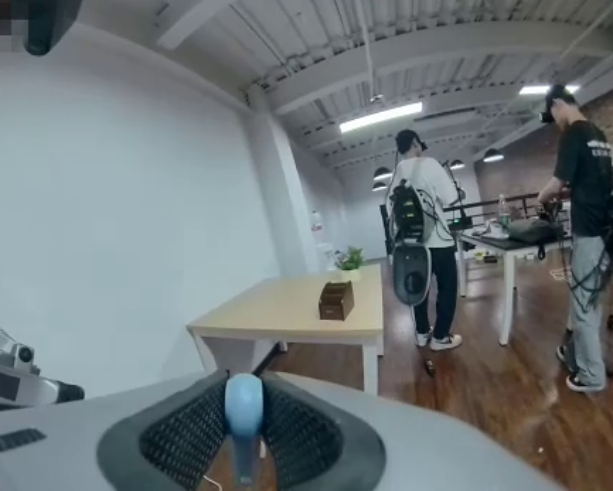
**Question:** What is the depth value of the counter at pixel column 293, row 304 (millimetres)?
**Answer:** approx. 1008 mm

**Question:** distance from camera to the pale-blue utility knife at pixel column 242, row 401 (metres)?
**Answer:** approx. 0.083 m

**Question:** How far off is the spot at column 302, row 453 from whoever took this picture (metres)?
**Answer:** approx. 0.067 m

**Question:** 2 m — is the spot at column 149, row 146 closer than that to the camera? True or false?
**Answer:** true

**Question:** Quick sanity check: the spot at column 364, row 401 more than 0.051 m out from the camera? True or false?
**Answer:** true

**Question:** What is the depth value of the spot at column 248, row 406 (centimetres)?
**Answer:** approx. 8.3 cm

